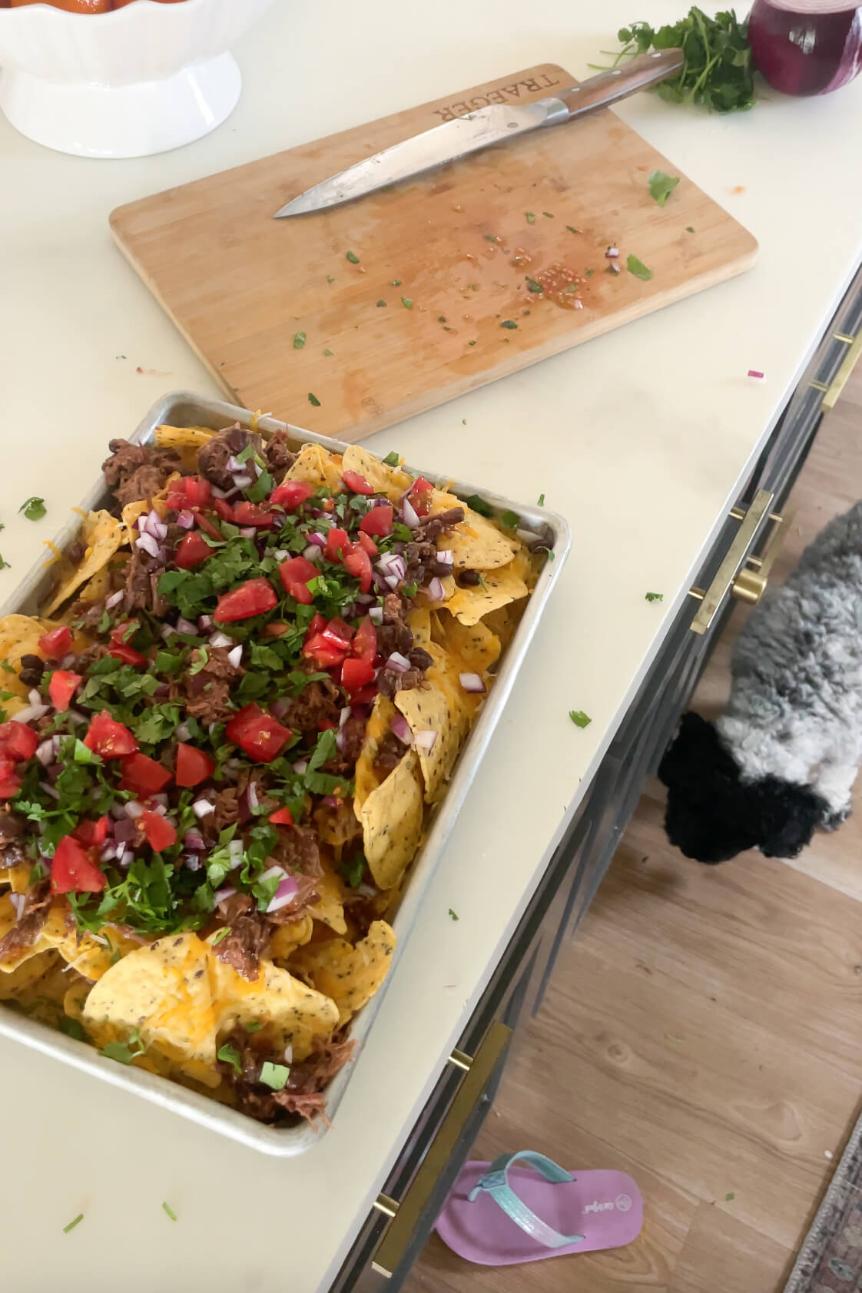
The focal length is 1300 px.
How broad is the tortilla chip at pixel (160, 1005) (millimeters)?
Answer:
63 millimeters
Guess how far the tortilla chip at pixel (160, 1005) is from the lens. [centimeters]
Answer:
The depth is 57.1 centimeters.
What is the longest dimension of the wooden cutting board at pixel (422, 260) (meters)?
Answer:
Probably 0.379 meters.
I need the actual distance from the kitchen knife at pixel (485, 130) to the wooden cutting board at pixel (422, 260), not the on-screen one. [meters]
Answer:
Around 0.129 meters, point to point.
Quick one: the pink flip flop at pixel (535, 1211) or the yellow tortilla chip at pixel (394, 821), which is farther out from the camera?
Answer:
the pink flip flop
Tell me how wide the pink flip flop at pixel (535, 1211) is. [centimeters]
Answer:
It measures about 8.5 centimeters.
